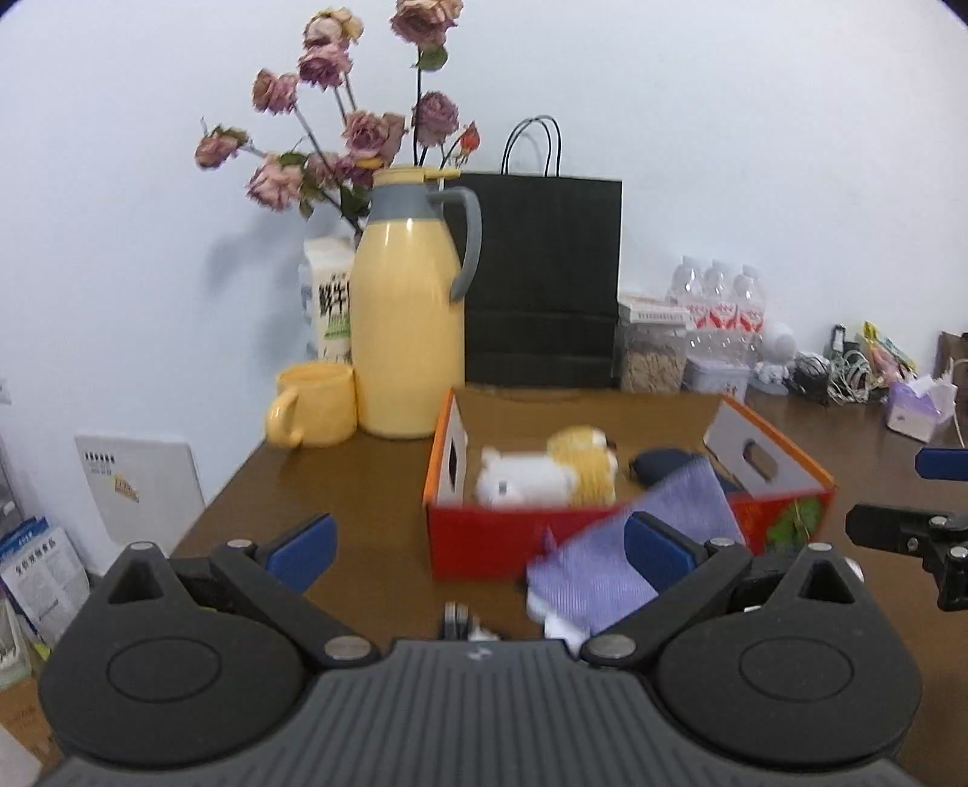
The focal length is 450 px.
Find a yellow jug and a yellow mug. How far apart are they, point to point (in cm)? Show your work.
Yellow jug: at (408, 279), depth ≈ 47.3 cm
Yellow mug: at (314, 408), depth ≈ 48.8 cm
Gap across the image ≈ 17.7 cm
Depth gap = 48.8 - 47.3 = 1.5 cm
Straight-line distance = √(gap across the image² + depth gap²) = √(17.7² + 1.5²) = 17.8 cm
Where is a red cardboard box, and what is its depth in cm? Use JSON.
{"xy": [475, 542], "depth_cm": 28.5}
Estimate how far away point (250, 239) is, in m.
0.686
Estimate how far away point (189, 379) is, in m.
0.771
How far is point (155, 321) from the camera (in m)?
0.727
